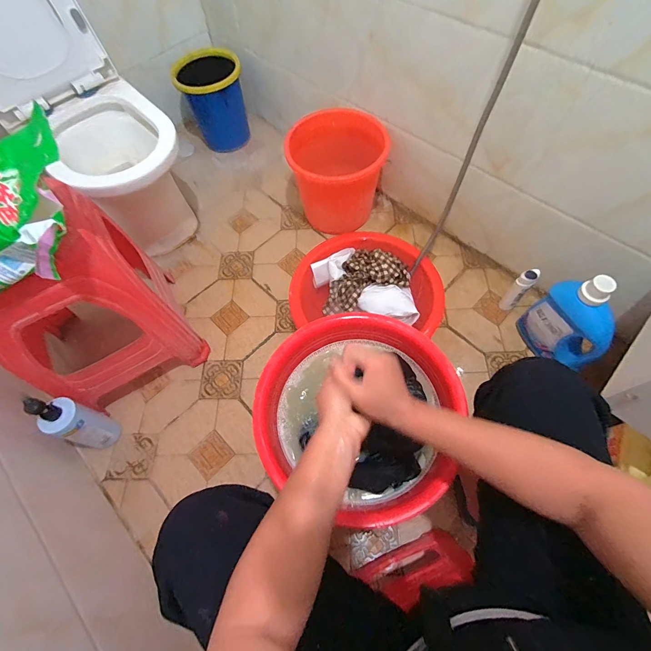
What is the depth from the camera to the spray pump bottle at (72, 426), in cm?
83.9
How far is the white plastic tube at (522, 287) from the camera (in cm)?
101.8
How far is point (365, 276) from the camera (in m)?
0.96
